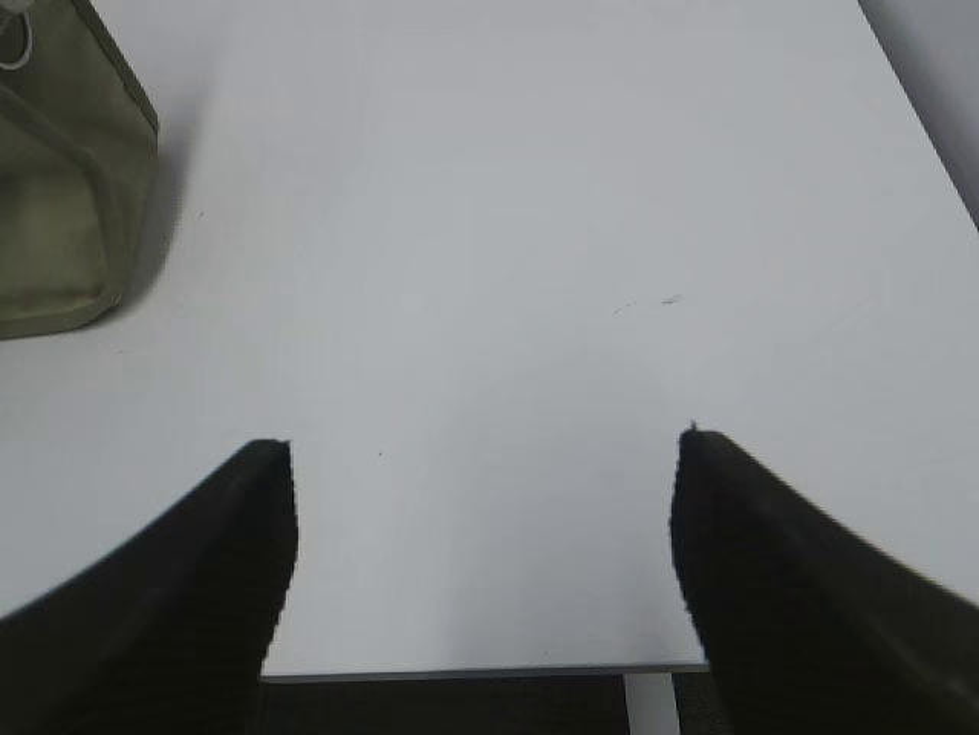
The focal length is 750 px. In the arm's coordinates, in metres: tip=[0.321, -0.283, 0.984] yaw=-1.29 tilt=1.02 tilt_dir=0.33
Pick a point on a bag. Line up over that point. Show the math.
Bag: pixel (77, 111)
Where the gripper would land: (515, 717)
Gap right in the image ≈ -0.219 m
Gap up in the image ≈ 0.277 m
Image right, in the arm's axes = (cos(yaw), sin(yaw)) = (cos(-1.29), sin(-1.29)) = (0.277, -0.961)
Image up, in the arm's axes = (-sin(yaw), cos(yaw)) = (0.961, 0.277)
Move = gap right · image right + gap up · image up = -0.219 · (0.277, -0.961) + 0.277 · (0.961, 0.277) = (0.206, 0.287) m
New position = tip + move = (0.321, -0.283) + (0.206, 0.287) = (0.527, 0.004) m
Distance to move = √(0.206² + 0.287²) = 0.353 m
Lined up already (within 0.02 m)? 0.353 ≥ 0.02, so no
